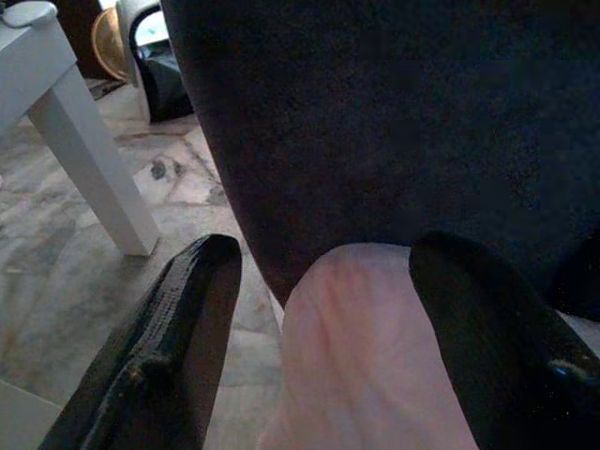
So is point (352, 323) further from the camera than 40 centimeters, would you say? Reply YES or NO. NO
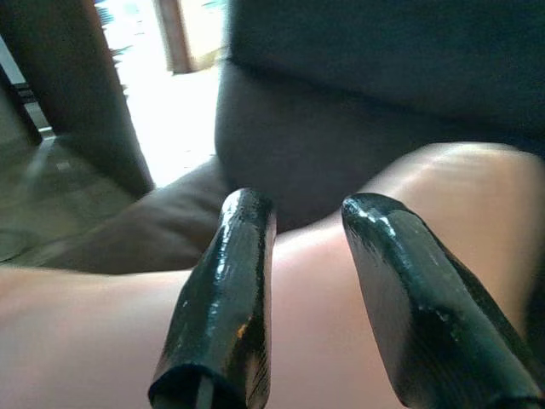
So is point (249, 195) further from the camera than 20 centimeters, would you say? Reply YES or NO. NO
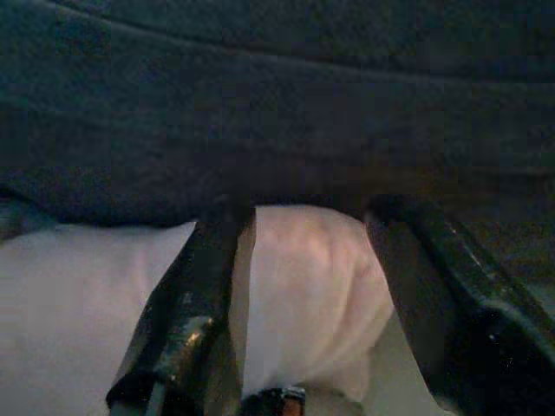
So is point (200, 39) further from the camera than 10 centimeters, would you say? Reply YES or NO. YES
